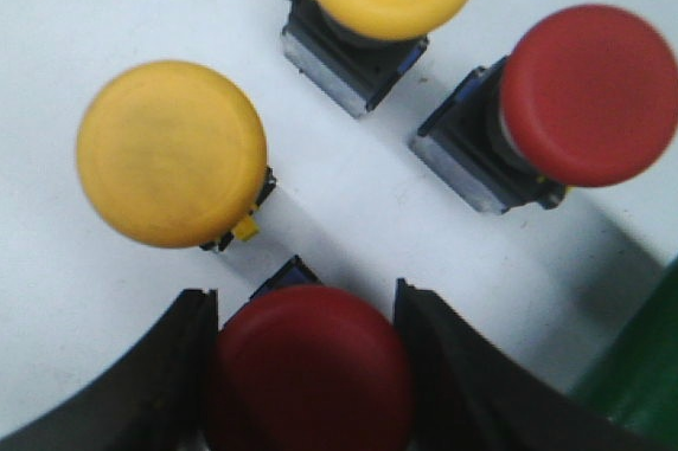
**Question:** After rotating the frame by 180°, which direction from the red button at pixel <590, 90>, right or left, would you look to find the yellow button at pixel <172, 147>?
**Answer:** Right.

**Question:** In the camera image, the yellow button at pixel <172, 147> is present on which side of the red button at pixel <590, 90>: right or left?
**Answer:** Left.

